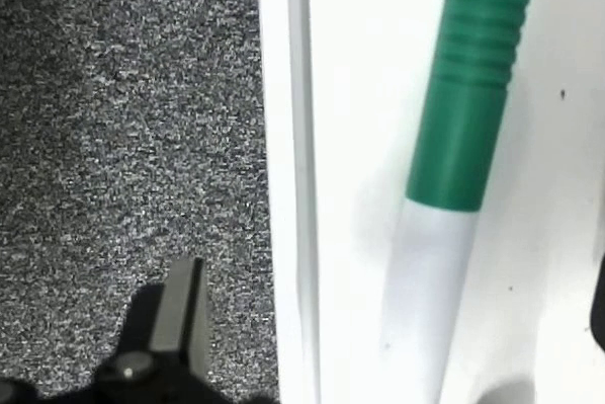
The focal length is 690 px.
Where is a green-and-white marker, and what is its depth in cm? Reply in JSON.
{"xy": [486, 3], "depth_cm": 13.1}
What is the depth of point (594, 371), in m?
0.175
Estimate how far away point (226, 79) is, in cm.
76.6
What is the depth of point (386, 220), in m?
0.153
